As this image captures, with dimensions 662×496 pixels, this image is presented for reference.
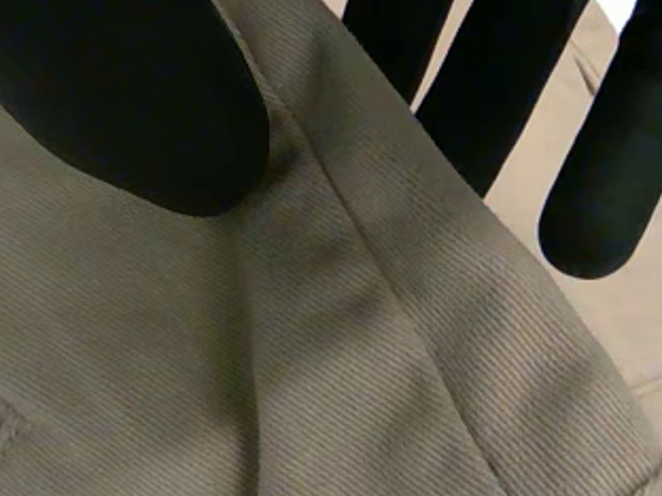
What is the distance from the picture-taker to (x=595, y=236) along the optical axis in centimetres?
13.0

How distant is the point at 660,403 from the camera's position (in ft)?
0.933

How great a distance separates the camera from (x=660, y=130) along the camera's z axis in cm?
12.9

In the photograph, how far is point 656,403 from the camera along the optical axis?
0.929ft

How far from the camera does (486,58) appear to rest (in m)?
0.142

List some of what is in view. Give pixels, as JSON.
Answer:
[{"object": "tan garment", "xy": [295, 469]}]
